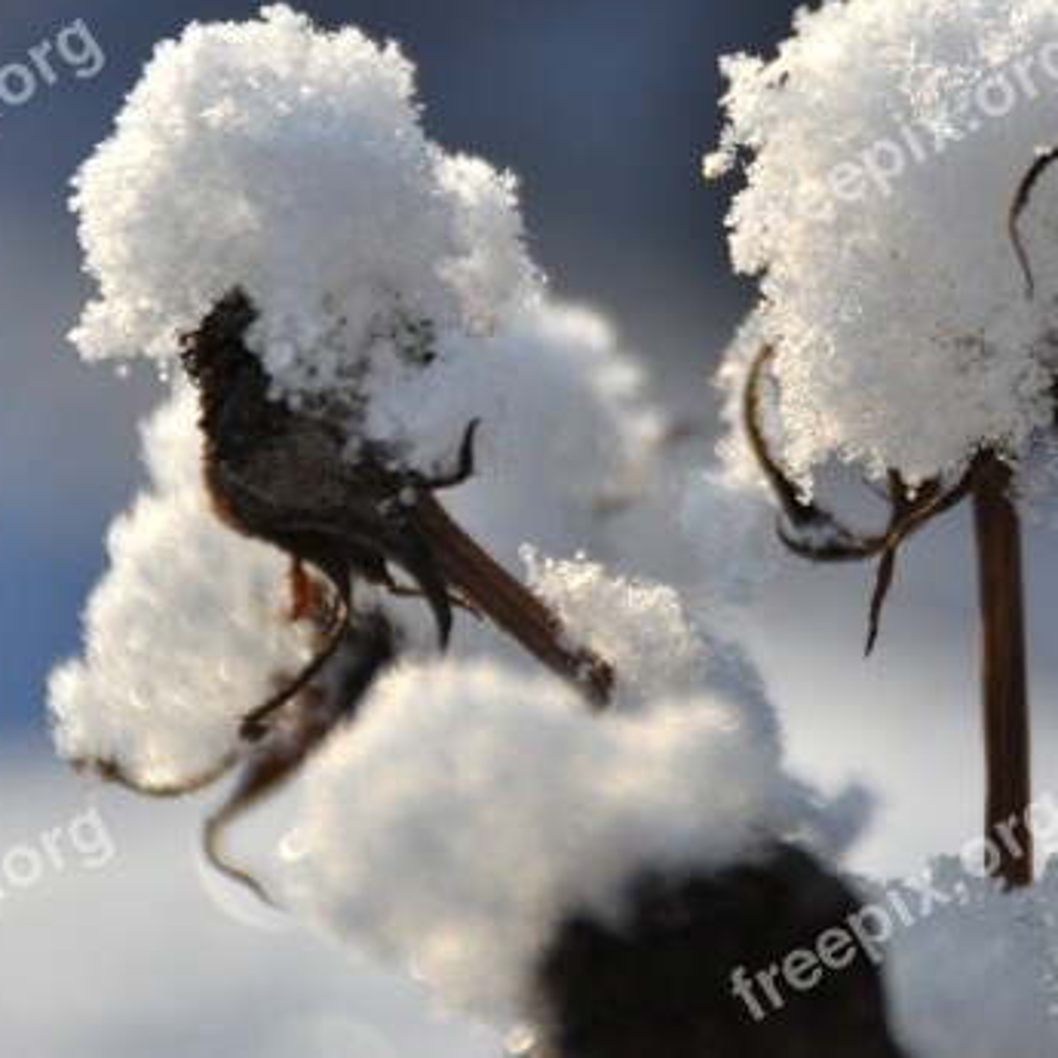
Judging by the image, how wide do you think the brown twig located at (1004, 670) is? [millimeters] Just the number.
3

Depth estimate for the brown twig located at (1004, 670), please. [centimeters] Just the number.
20.2

